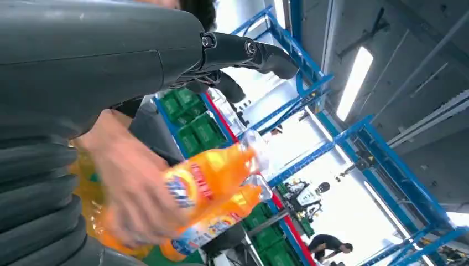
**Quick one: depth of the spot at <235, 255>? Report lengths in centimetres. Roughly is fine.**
About 92cm.

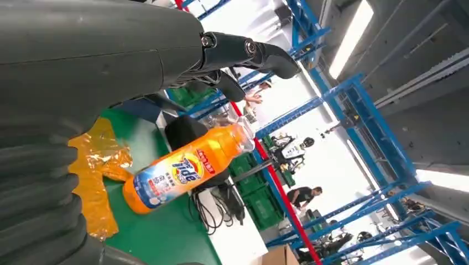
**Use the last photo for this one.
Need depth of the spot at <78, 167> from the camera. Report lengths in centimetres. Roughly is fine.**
Roughly 45cm.

